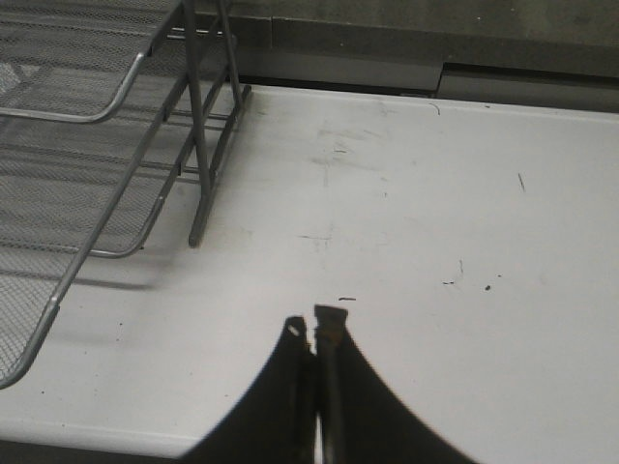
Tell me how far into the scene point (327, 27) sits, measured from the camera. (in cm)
It's 58.3 cm away.
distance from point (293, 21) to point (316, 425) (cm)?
Looks like 56.0 cm.
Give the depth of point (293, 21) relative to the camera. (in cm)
58.3 cm.
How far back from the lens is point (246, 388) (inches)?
It's roughly 14.2 in from the lens.
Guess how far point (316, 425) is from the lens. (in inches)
Around 4.0 in.
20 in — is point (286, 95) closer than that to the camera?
no
